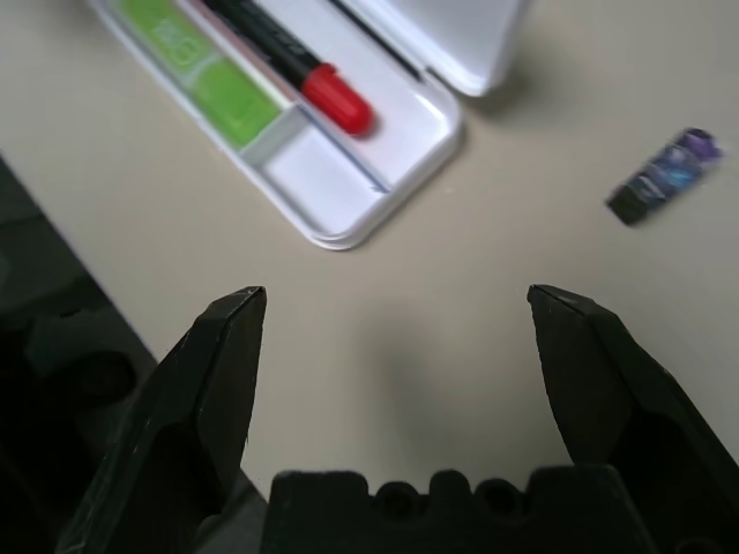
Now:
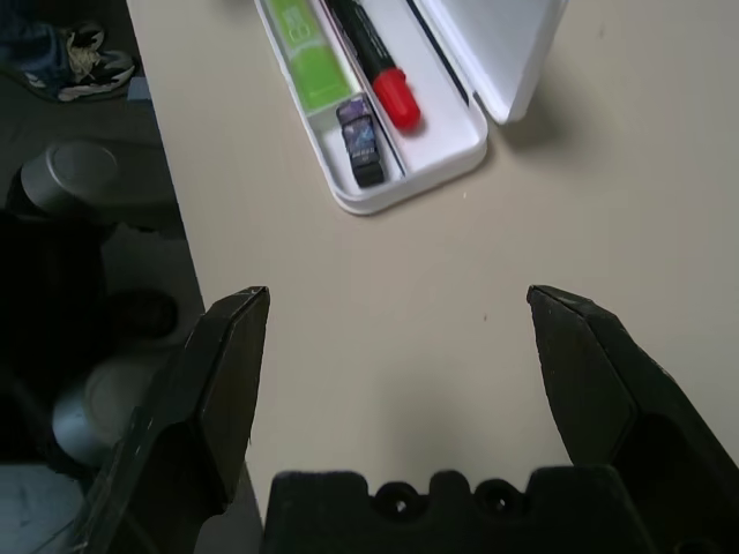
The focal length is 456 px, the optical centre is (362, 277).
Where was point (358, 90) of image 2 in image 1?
[287, 103]
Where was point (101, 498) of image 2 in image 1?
on the gripper
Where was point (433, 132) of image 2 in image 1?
[392, 125]
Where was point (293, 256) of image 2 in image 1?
[289, 323]
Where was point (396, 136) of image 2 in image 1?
[351, 143]
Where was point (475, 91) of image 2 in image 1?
[427, 65]
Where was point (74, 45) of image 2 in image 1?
out of view
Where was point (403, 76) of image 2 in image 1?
[332, 70]
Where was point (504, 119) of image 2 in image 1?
[477, 90]
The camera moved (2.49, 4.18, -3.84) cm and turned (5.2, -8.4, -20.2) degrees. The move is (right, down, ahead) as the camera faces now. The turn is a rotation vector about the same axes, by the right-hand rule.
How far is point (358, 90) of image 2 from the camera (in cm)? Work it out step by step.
In image 1: (287, 103)
Lens distortion: small
Corrected for the turn = (287, 103) rotated by (-5.2, 8.4, 20.2) degrees = (410, 146)
Disparity in y = 146 - 90 = 56 px
Pixels from centre = 146 - 277 = -131 px
Depth = (focal length * move down - pixels from centre * move ahead) / disparity = (456 * 4.18 - (-131) * (-3.84)) / 56 = (1906.08 - 503.04) / 56 = 1403.04 / 56 = 25.1 cm
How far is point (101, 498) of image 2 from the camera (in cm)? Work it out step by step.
In image 1: it moves with the camera, so can't triangulate
Depth: about 6.5 cm
